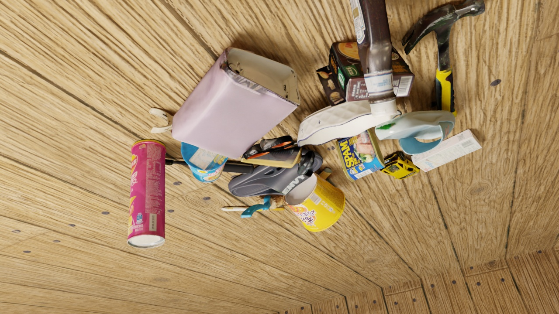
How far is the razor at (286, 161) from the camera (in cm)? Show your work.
Opposite edges: (243, 157), (308, 171)
Real size across the line of sight ≈ 15.0 cm
Size in pixels = √((308 − 243)² + (171 − 157)²) = 66 px
Focal length ≈ 400 px
Distance from the camera = focal length × real size / size in pixels = 400 × 15.0 / 66 = 90.9 cm
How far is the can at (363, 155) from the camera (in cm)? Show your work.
Opposite edges: (353, 136), (368, 175)
Real size across the line of sight ≈ 9.3 cm
Size in pixels = √((368 − 353)² + (175 − 136)²) = 42 px
Distance from the camera = focal length × real size / size in pixels = 400 × 9.3 / 42 = 88.6 cm
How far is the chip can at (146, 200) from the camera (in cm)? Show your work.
Opposite edges: (146, 139), (146, 247)
Real size across the line of sight ≈ 21.6 cm
Size in pixels = 247 − 139 = 108 px
Distance from the camera = focal length × real size / size in pixels = 400 × 21.6 / 108 = 80.0 cm
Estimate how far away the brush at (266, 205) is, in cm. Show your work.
Opposite edges: (241, 212), (284, 203)
Real size across the line of sight ≈ 11.0 cm
Size in pixels = √((284 − 241)² + (212 − 203)²) = 44 px
Distance from the camera = focal length × real size / size in pixels = 400 × 11.0 / 44 = 100.0 cm
